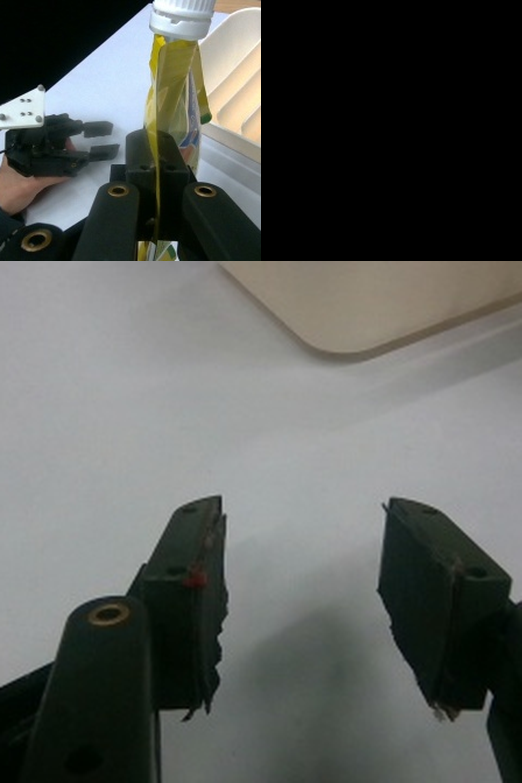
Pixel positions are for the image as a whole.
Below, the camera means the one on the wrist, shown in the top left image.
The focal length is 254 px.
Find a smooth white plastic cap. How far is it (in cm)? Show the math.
Location: (182, 18)
Endpoints: (149, 20), (211, 20)
Size in the image = 211 - 149 = 62 px
True size ≈ 2.0 cm
Depth = focal length * true size / size in the image = 254 * 2.0 / 62 = 8.2 cm
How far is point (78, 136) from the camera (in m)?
0.424
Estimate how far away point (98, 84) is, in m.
0.494
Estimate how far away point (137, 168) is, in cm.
8.2
